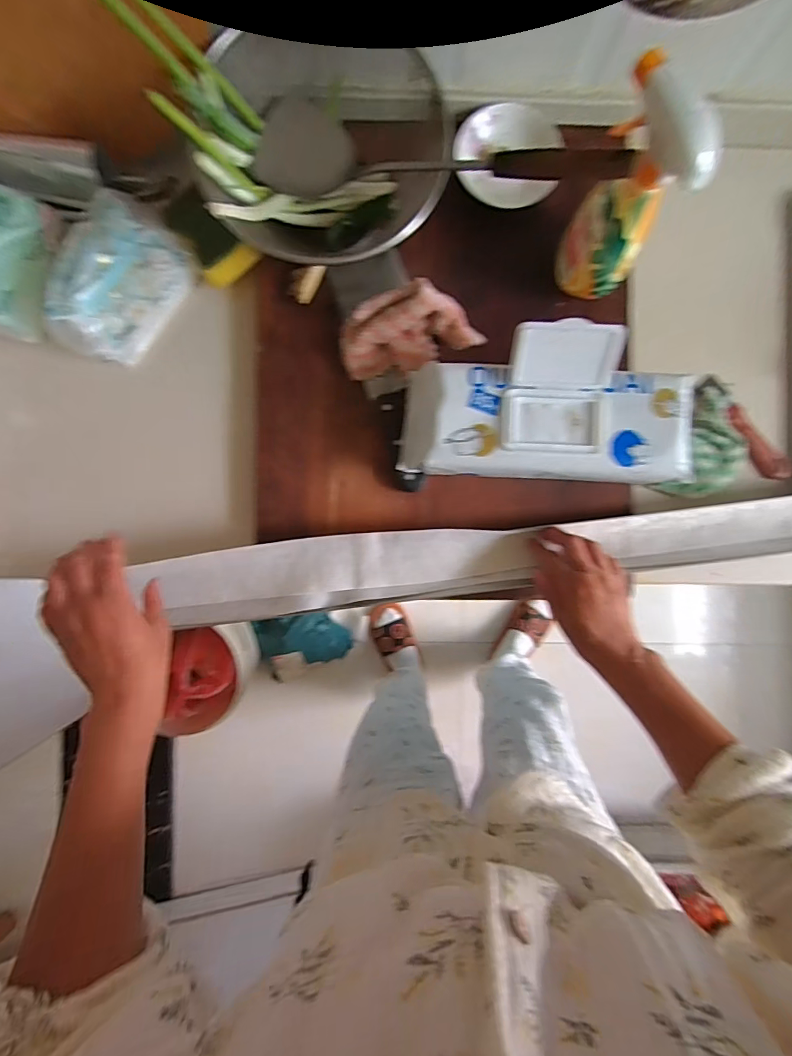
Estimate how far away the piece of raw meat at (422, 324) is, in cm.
50.2
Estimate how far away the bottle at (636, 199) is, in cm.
42.5
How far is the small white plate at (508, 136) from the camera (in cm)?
51.7
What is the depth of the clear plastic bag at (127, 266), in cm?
50.0
